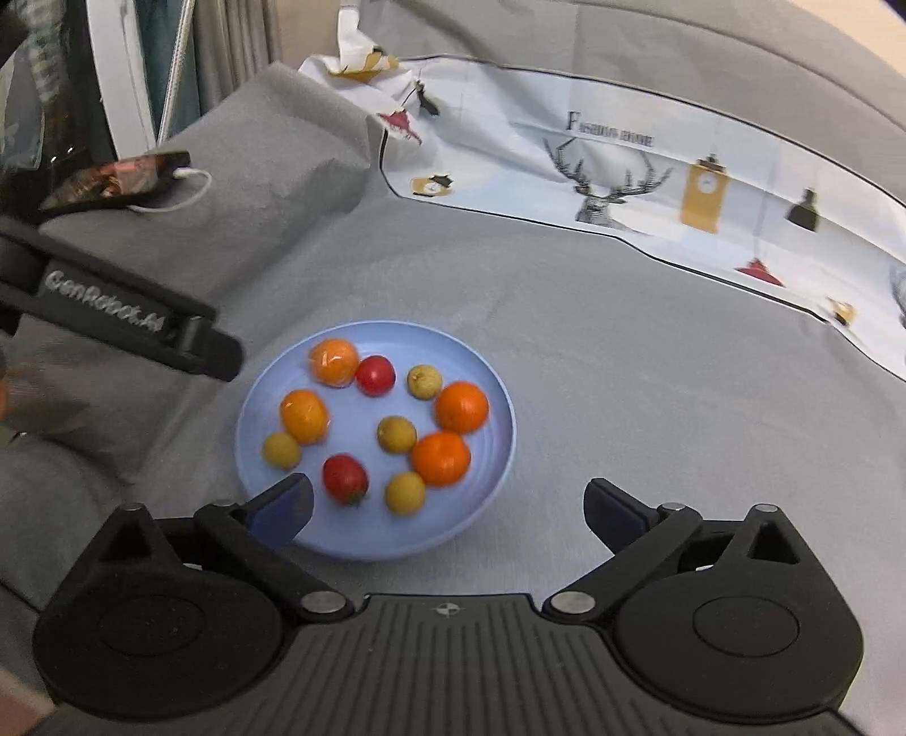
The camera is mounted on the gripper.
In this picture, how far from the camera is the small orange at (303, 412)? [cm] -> 27.6
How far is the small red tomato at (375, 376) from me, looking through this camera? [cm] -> 30.8
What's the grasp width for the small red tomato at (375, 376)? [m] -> 0.029
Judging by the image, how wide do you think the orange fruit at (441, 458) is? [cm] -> 3.5
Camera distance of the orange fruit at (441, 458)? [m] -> 0.261
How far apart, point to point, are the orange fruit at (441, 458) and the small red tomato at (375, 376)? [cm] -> 8.5
